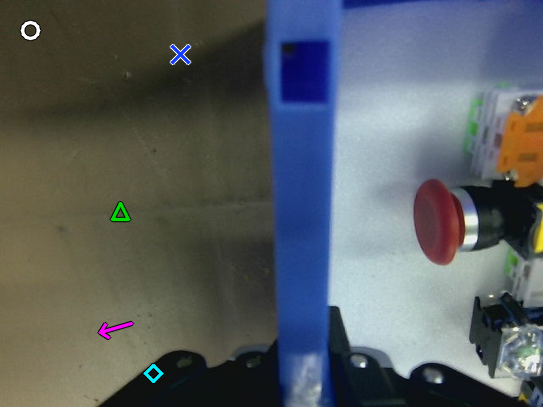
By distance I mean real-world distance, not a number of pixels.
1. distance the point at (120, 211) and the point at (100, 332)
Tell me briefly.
That's roughly 4 inches.
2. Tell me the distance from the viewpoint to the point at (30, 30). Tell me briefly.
7 inches.
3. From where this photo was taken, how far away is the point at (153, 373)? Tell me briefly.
It's roughly 4 inches from the lens.
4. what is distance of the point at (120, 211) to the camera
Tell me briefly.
Its depth is about 9 inches.
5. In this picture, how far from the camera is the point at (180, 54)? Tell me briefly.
The camera is 8 inches from the point at (180, 54).
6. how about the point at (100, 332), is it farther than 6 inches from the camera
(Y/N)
Y
